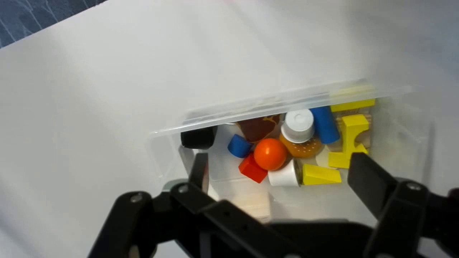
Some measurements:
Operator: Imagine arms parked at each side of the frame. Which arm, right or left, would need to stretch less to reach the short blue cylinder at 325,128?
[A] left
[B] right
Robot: [B] right
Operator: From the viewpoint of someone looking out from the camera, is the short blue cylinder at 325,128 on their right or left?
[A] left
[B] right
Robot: [B] right
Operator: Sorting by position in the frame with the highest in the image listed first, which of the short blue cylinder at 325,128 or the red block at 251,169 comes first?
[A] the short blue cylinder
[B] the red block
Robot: [A] the short blue cylinder
